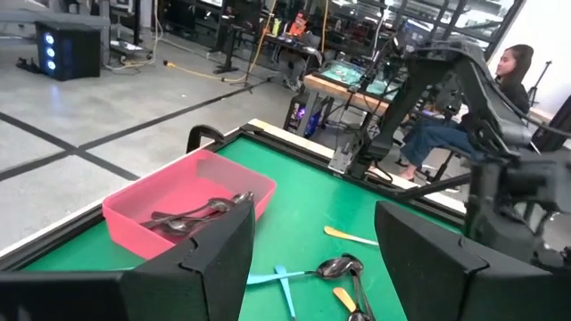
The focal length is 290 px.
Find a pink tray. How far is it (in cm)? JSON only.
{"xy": [205, 176], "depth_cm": 61.0}
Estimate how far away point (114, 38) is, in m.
3.479
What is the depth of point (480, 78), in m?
0.488
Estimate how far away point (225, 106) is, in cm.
315.0
